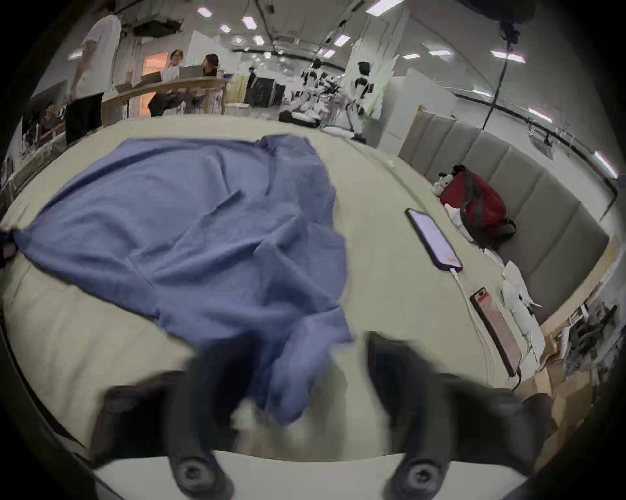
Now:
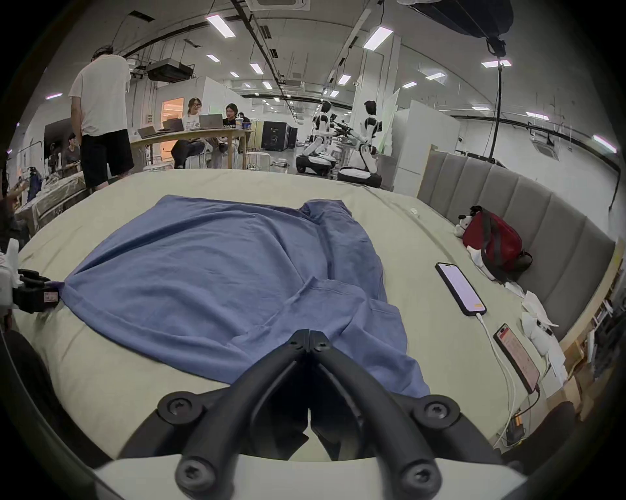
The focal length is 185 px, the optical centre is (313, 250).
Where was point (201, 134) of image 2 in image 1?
[179, 85]
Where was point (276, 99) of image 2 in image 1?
[267, 54]
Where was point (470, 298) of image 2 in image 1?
[444, 251]
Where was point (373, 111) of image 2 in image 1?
[366, 73]
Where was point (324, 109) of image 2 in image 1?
[314, 66]
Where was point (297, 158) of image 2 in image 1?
[281, 114]
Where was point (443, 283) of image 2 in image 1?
[412, 229]
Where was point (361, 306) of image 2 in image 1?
[287, 223]
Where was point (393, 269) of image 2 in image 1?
[351, 203]
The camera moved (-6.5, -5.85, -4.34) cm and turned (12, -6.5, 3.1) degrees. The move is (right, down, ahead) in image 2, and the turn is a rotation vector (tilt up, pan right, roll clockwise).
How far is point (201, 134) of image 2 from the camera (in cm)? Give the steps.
Same point in image 1: (179, 85)
Lens distortion: too large to triangulate
Depth by eye ~ 137.2 cm
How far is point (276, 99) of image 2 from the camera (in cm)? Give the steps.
Same point in image 1: (267, 54)
Lens distortion: too large to triangulate
Depth by eye ~ 610.5 cm
